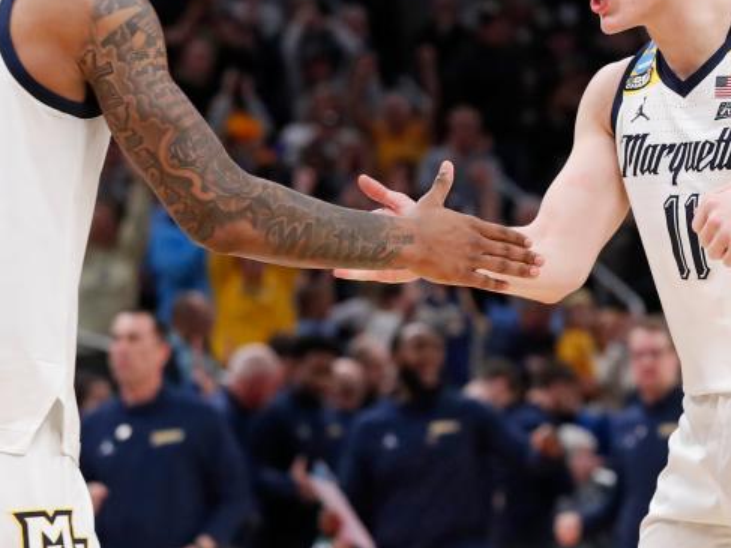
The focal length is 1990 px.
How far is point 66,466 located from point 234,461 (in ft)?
20.4

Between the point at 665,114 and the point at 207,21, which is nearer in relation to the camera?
the point at 665,114

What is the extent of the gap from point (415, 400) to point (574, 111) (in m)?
7.25

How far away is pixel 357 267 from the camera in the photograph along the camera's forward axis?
170 inches

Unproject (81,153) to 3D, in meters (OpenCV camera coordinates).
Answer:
(-0.58, -0.25, 4.11)

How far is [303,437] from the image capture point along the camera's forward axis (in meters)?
12.2

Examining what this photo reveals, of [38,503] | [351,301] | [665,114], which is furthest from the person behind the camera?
[351,301]

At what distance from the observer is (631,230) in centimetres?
1617

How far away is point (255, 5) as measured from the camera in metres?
17.9

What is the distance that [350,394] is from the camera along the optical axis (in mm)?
12356

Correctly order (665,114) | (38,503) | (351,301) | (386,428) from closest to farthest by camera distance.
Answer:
(38,503)
(665,114)
(386,428)
(351,301)

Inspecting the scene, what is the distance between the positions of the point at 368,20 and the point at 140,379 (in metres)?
9.53

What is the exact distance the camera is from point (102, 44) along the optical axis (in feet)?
13.1

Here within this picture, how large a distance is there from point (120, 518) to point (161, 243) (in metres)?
4.10

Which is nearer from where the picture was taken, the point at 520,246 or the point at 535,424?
the point at 520,246

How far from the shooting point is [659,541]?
4808 mm

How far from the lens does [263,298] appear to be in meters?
14.4

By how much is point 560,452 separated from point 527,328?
250cm

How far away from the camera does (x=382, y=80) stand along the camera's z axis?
1901 centimetres

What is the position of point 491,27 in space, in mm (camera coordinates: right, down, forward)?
(1152, -2254, 18120)

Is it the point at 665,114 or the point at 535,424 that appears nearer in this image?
the point at 665,114

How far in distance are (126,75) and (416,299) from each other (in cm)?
1033

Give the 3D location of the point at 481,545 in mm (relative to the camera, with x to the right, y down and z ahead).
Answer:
(639, 1501, 10995)
